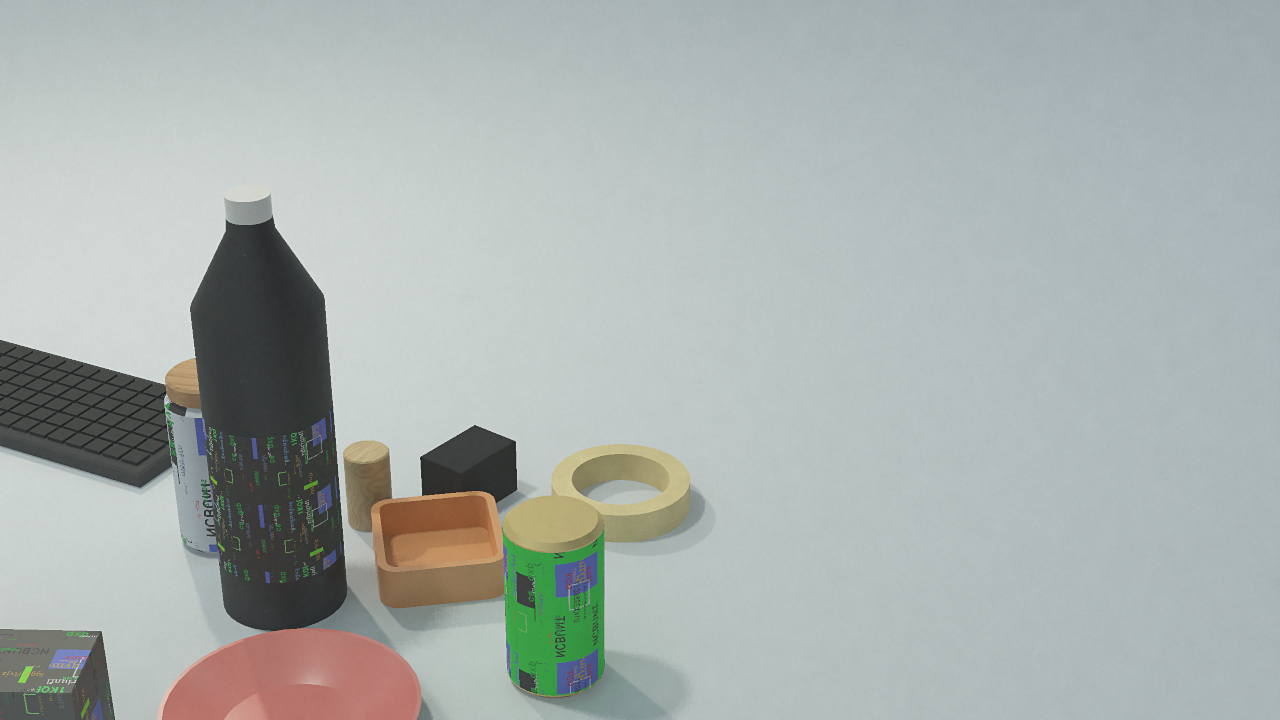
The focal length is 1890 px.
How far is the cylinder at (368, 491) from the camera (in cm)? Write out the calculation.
Physical size ≈ 6.9 cm
Opposite edges: (365, 440), (371, 531)
Size in the image = sqrt((371 - 365)^2 + (531 - 440)^2) = 91 px
Distance from the camera = focal length * physical size / size in the image = 1890 * 6.9 / 91 = 143.3 cm
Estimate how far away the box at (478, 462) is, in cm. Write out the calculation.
Physical size ≈ 7.7 cm
Opposite edges: (420, 457), (516, 466)
Size in the image = sqrt((516 - 420)^2 + (466 - 457)^2) = 96 px
Distance from the camera = focal length * physical size / size in the image = 1890 * 7.7 / 96 = 151.6 cm
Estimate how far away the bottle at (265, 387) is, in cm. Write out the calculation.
Physical size ≈ 31.6 cm
Opposite edges: (245, 185), (289, 628)
Size in the image = sqrt((289 - 245)^2 + (628 - 185)^2) = 445 px
Distance from the camera = focal length * physical size / size in the image = 1890 * 31.6 / 445 = 134.2 cm
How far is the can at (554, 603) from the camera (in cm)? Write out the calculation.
Physical size ≈ 13.4 cm
Opposite edges: (552, 495), (556, 697)
Size in the image = sqrt((556 - 552)^2 + (697 - 495)^2) = 202 px
Distance from the camera = focal length * physical size / size in the image = 1890 * 13.4 / 202 = 125.4 cm
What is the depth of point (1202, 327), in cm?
175.7
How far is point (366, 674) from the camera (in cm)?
125.6
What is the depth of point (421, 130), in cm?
220.7
